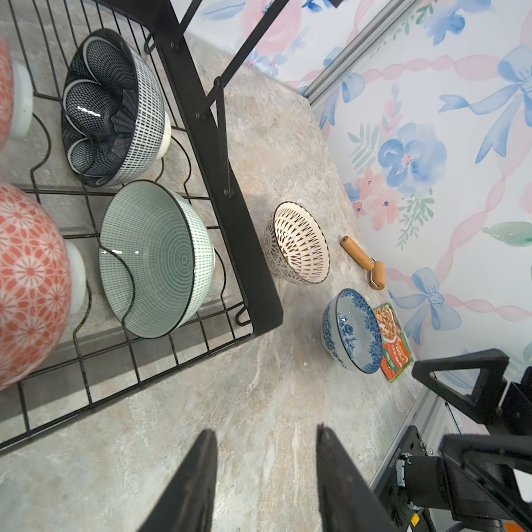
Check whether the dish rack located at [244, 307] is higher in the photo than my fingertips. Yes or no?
yes

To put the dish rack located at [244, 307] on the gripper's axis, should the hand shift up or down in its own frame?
down

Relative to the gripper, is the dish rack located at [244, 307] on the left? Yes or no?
yes

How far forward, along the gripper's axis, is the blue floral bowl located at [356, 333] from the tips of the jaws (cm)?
32.4

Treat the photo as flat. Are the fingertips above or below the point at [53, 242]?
below

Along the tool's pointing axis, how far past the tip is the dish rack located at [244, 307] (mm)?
227

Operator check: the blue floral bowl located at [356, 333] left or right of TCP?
right

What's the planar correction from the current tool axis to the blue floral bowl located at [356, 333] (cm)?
14.1 right and 21.4 down

